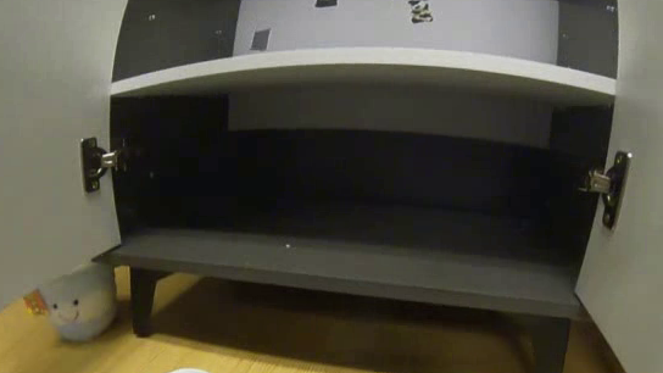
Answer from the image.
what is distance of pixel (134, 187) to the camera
420 mm
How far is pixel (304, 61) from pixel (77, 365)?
430 mm
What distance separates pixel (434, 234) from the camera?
418 mm
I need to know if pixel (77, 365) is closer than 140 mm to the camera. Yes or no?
no
